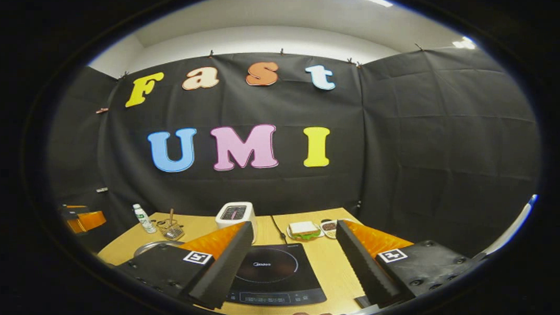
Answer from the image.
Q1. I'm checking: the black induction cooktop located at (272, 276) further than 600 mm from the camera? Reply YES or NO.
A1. NO

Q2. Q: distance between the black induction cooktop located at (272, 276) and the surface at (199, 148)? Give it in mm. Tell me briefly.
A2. The distance is about 875 mm.

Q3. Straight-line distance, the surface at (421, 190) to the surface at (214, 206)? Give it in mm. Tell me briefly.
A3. Just about 1284 mm.

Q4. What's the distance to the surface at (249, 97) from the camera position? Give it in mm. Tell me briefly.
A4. I'd estimate 904 mm.

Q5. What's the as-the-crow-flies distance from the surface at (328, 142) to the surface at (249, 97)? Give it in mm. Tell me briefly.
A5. It's about 594 mm.

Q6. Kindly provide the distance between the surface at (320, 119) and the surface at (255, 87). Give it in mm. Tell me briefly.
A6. 476 mm or so.

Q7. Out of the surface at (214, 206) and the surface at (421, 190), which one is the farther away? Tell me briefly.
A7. The surface at (214, 206), I'd say.

